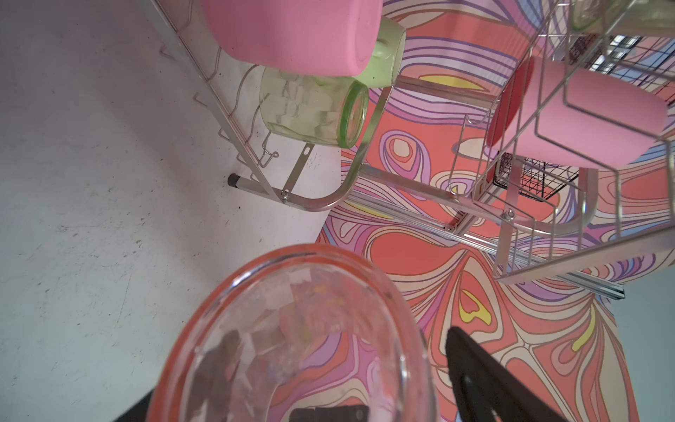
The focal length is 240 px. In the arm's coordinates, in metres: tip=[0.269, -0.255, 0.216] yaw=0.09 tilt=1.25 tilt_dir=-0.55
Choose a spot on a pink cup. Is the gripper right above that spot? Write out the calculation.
Pink cup: at (598, 93)
Spot straight below the gripper: left of the picture
Error right in the picture ≈ 0.218 m
Error up in the picture ≈ -0.009 m
Picture right, in the arm's axes = (cos(yaw), sin(yaw)) = (cos(0.09), sin(0.09)) = (0.996, 0.090)
Picture up, in the arm's axes = (-sin(yaw), cos(yaw)) = (-0.090, 0.996)
Move = error right × picture right + error up × picture up = 0.218 × (0.996, 0.090) + (-0.009) × (-0.090, 0.996) = (0.218, 0.011) m
Target = tip + move = (0.269, -0.255) + (0.218, 0.011) = (0.487, -0.244) m
Distance to move = √(0.218² + 0.011²) = 0.218 m
Lined up (within 0.02 m)? 0.218 ≥ 0.02, so no
